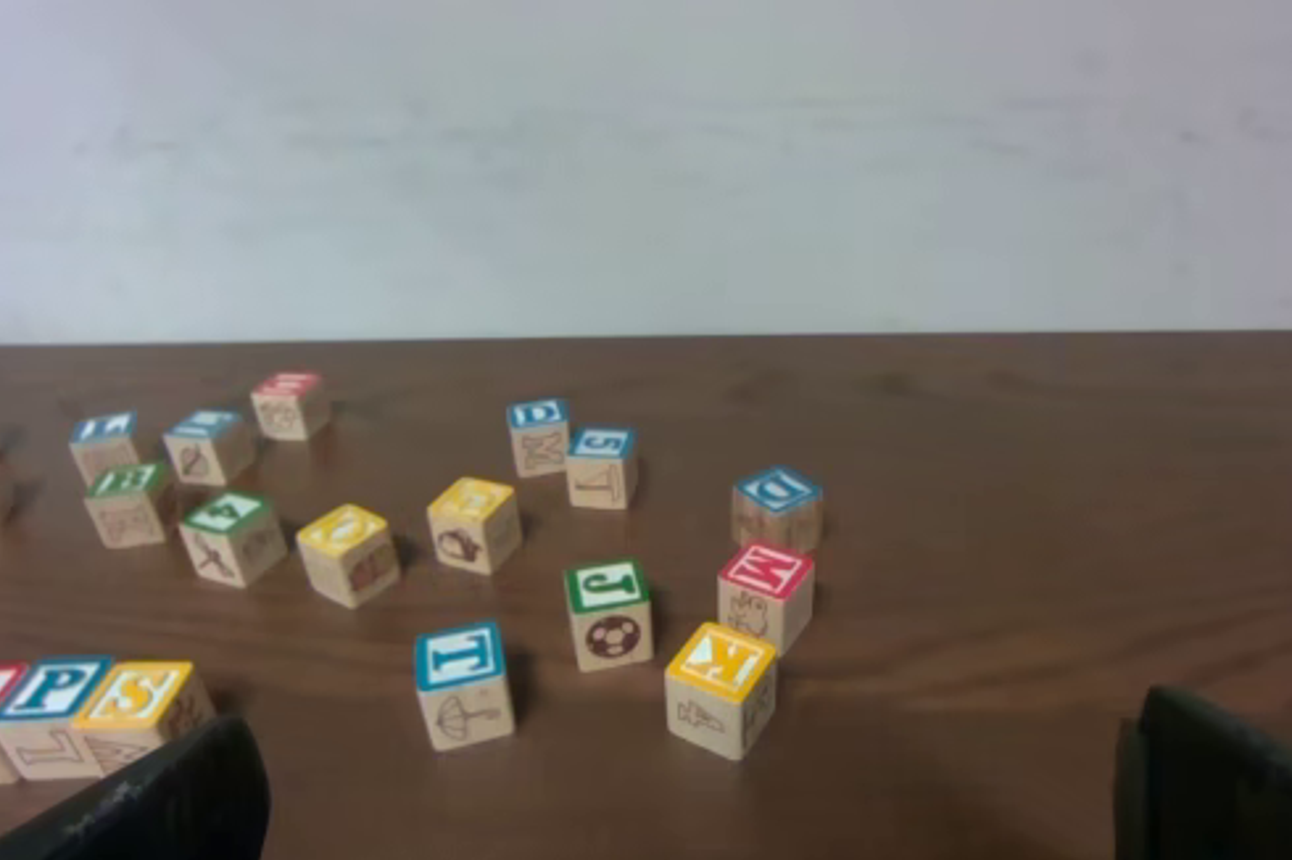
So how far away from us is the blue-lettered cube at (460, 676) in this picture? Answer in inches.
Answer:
11.7 in
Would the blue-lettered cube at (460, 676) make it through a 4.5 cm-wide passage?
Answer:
yes
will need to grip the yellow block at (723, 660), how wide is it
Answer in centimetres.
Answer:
2.9 cm
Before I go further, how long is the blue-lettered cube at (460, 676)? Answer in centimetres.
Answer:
4.0 cm
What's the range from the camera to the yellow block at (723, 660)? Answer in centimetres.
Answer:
29.8 cm
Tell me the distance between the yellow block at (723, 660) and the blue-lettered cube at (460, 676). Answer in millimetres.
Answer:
92 mm
